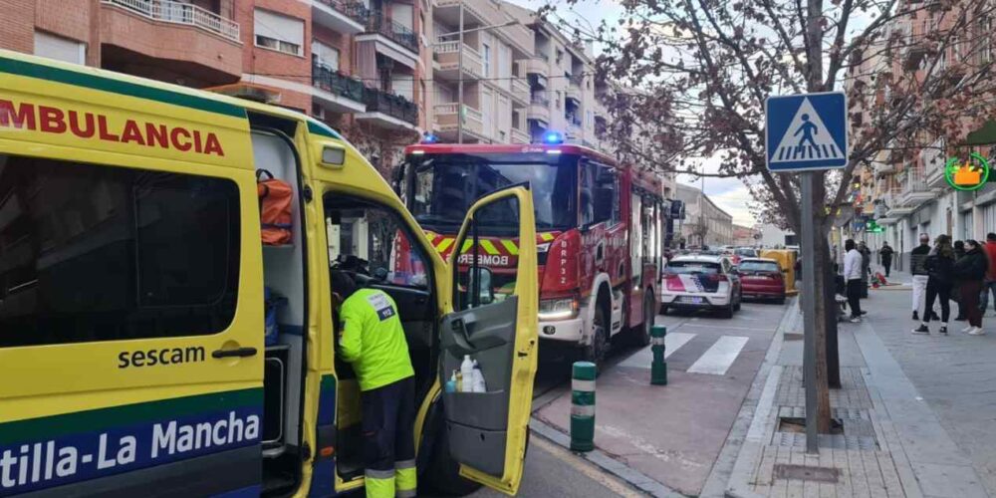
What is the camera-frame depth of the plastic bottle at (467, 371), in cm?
450.0
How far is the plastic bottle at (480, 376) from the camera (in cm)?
445.1
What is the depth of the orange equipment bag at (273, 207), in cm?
384.0
